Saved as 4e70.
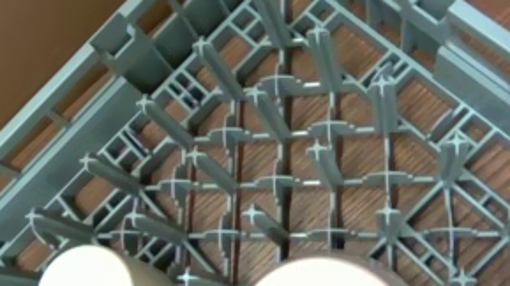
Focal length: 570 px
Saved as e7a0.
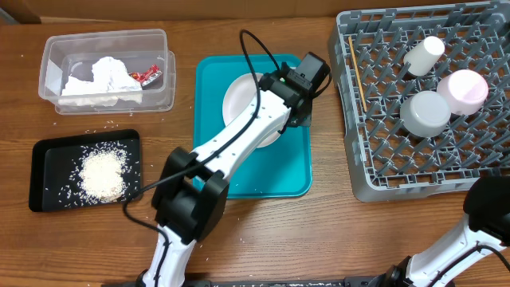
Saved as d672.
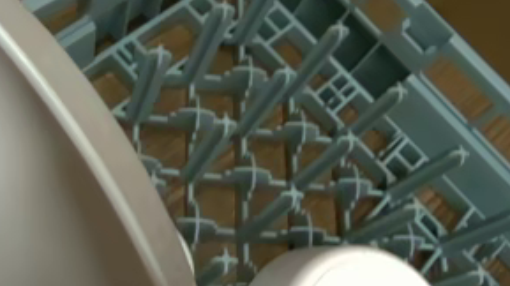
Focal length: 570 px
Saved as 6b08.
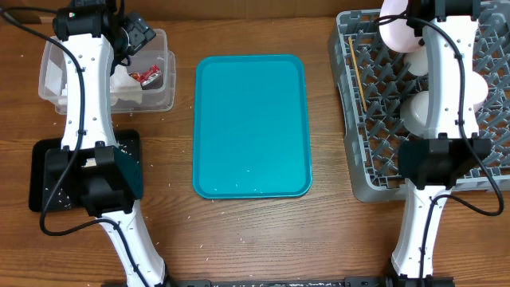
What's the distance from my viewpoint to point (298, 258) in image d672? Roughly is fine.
306 mm
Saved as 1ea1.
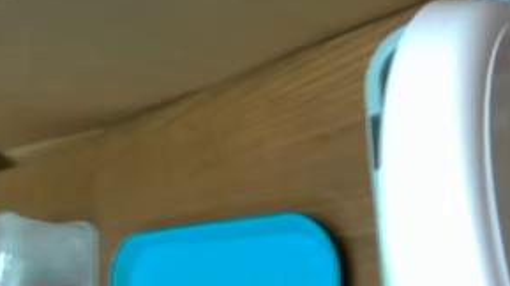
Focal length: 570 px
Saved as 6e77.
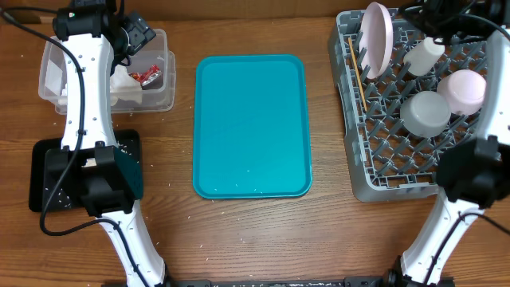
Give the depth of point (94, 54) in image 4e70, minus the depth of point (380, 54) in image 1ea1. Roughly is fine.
75 mm
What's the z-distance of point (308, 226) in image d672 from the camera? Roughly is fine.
370 mm
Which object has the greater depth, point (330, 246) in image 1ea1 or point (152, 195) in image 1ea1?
point (152, 195) in image 1ea1
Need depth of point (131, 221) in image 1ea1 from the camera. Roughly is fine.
621 mm
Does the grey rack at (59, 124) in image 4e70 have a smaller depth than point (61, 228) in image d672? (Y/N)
N
